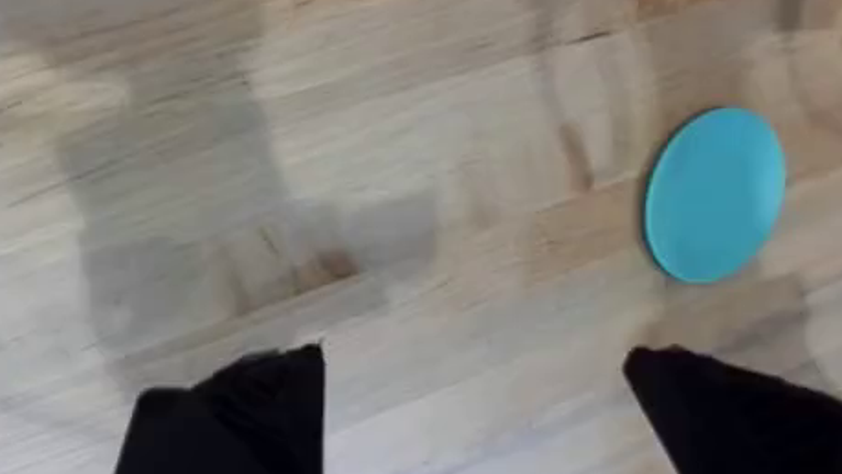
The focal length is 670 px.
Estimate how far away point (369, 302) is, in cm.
39.8
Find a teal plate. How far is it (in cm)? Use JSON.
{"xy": [720, 175], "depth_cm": 44.6}
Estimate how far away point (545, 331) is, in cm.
44.3
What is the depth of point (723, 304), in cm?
48.5
